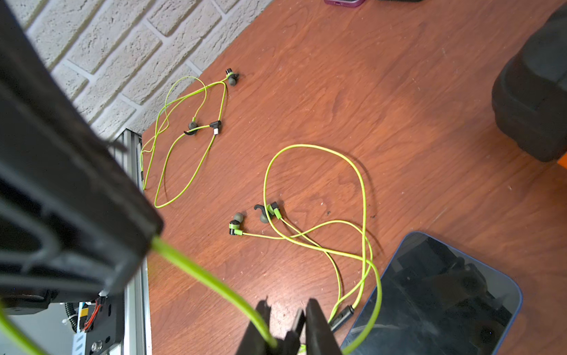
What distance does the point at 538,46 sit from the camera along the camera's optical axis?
120 mm

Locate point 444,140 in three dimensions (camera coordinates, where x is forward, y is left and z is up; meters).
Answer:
(0.189, -0.134, 0.029)

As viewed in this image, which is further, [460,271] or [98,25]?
[98,25]

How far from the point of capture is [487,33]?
0.200 meters

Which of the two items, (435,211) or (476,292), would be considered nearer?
(476,292)

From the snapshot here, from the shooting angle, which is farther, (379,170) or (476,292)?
(379,170)

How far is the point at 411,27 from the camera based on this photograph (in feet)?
0.793

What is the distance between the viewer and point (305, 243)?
0.727 ft

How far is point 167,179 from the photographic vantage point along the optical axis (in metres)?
0.380

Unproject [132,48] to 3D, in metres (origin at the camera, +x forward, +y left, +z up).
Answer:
(0.436, 0.278, 0.221)

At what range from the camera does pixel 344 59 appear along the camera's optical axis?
274 millimetres

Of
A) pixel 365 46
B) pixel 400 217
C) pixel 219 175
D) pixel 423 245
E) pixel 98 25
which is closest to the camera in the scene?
pixel 423 245

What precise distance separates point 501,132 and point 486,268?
9.7 cm

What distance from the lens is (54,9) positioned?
369mm

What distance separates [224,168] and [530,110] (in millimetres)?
292

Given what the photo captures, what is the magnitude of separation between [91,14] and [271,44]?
0.986ft

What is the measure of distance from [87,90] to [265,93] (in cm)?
37.6

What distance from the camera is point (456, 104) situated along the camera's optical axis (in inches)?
7.63

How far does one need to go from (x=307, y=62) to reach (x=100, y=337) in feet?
1.448

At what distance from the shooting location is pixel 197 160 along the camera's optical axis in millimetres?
356

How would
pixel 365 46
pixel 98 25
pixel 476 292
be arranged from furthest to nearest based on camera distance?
1. pixel 98 25
2. pixel 365 46
3. pixel 476 292

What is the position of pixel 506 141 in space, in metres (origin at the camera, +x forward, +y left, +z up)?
(0.168, -0.166, 0.025)
